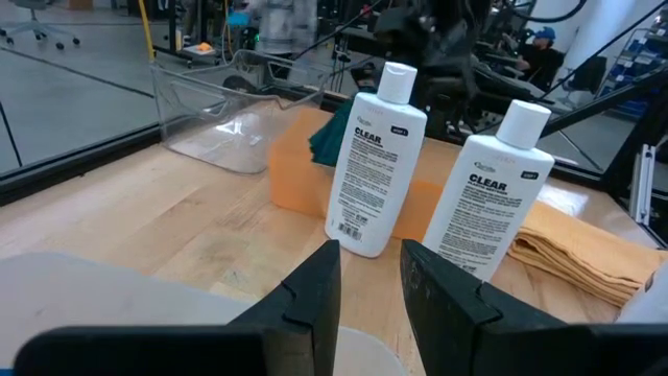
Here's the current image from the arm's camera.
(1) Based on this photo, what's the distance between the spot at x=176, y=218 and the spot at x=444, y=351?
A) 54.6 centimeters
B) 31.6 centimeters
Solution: B
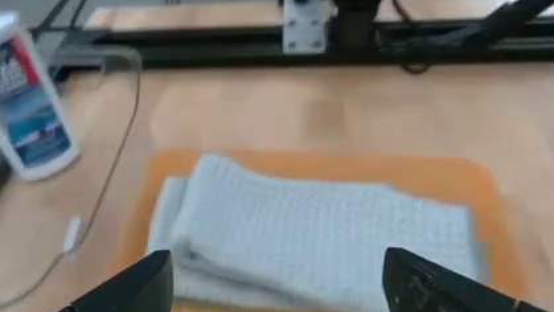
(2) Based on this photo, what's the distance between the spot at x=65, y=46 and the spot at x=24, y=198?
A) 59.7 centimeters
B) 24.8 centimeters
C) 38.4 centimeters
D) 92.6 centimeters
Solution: B
